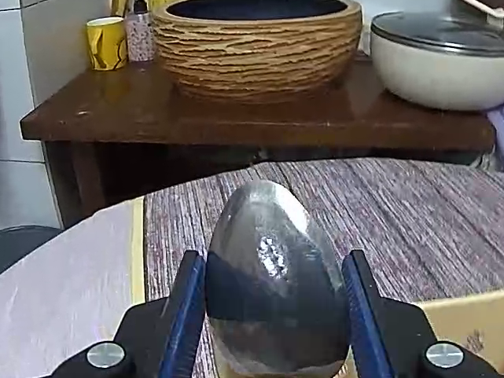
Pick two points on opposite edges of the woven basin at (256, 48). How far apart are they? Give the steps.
Actual span ≈ 33.3 cm
Edge pixels: (156, 47), (356, 47)
Apparent span = 356 − 156 = 200 px
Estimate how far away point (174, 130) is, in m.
0.73
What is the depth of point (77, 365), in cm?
7.2
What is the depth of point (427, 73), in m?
0.71
